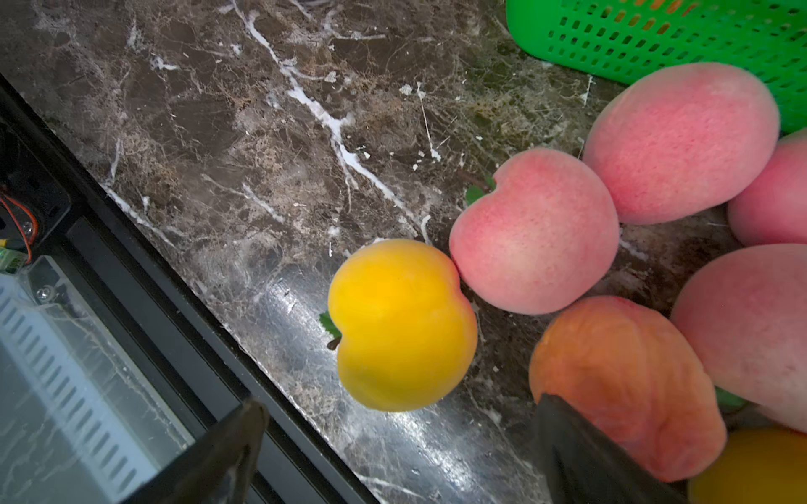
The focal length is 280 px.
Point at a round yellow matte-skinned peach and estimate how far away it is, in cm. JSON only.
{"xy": [402, 312], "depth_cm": 12.4}
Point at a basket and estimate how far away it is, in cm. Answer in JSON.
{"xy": [620, 39], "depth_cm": 16.1}
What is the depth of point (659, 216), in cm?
15.2
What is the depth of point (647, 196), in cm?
14.4
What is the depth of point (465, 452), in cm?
18.0
